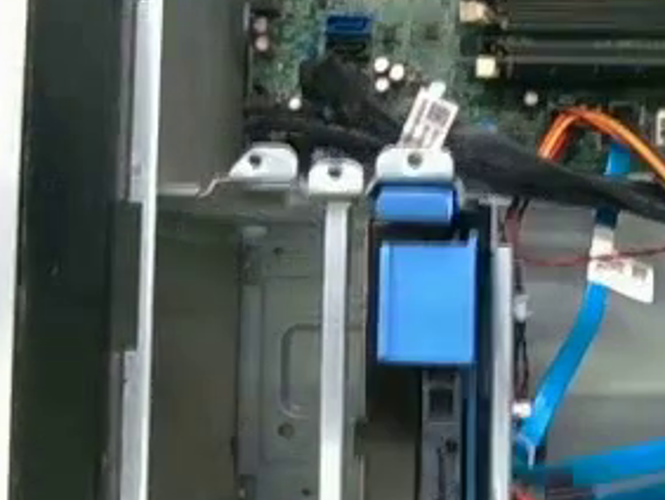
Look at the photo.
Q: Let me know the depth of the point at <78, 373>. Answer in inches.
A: 8.1 in
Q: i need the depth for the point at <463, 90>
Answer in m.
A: 0.346 m
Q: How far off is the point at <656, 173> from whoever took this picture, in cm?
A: 28.6 cm
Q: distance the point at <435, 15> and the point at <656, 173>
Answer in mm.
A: 111 mm
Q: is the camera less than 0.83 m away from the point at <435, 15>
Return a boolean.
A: true
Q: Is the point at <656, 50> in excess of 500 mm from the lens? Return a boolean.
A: false
